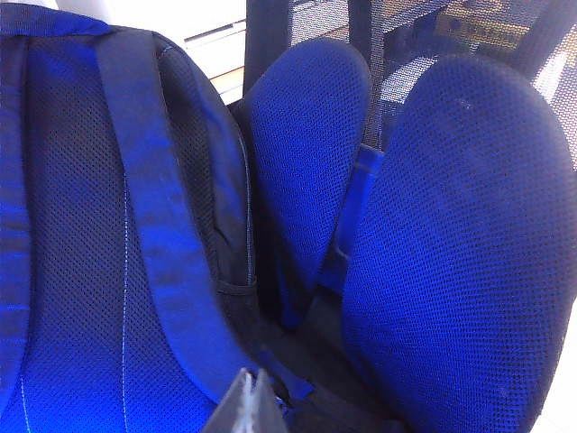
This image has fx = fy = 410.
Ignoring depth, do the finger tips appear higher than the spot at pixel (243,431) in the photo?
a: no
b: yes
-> b
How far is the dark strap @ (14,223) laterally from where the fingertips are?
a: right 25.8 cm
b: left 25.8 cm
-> b
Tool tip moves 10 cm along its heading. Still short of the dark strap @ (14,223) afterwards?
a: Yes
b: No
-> a
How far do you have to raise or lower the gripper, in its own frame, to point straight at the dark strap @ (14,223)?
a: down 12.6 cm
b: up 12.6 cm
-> a
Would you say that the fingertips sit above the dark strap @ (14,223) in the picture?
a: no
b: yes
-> a
